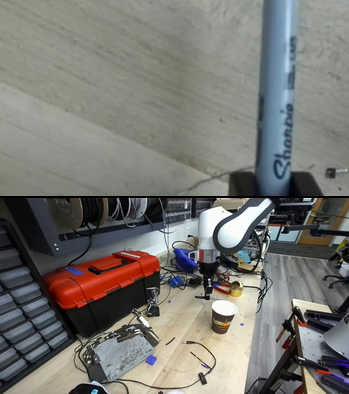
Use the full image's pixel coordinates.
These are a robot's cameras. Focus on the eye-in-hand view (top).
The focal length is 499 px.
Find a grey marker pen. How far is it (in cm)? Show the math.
Position in the image: (277, 90)
Edge pixels: (258, 90), (293, 92)
Size in pixels = √((293 − 258)² + (92 − 90)²) = 35 px
True size ≈ 1.1 cm
Distance = focal length × true size / size in pixels = 499 × 1.1 / 35 = 15.7 cm
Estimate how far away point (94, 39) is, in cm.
20.1
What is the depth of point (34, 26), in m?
0.197
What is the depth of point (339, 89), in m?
0.215
